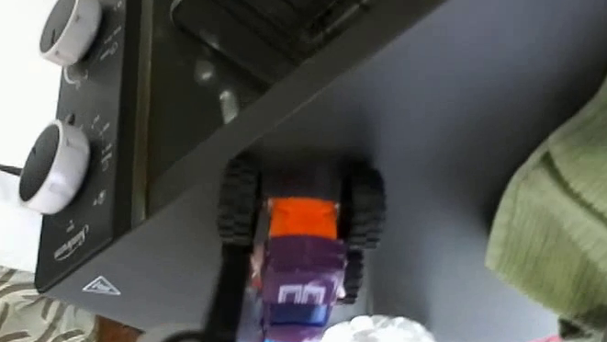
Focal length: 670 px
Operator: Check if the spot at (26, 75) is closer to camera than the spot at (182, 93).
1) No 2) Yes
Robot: 1
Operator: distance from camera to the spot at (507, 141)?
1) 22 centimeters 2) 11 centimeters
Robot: 1
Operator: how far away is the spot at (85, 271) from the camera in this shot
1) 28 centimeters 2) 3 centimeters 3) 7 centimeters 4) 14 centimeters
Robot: 1
